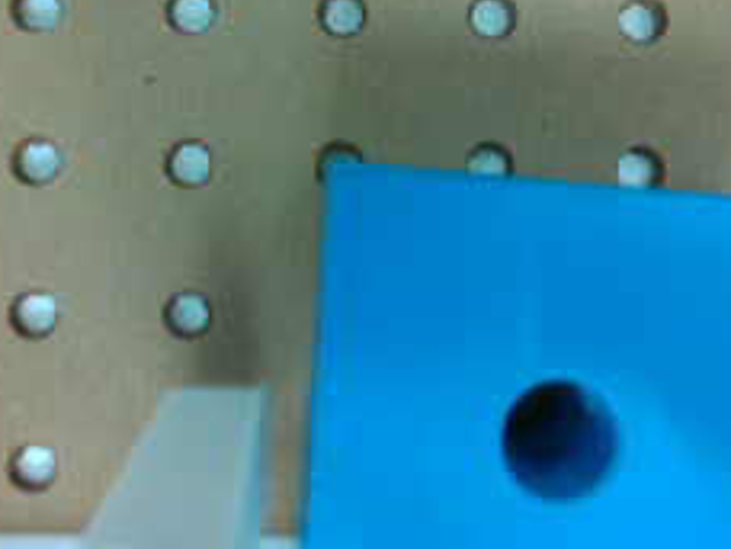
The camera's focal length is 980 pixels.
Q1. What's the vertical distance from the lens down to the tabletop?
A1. ~6.5 inches

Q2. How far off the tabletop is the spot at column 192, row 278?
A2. ~0.0 inches

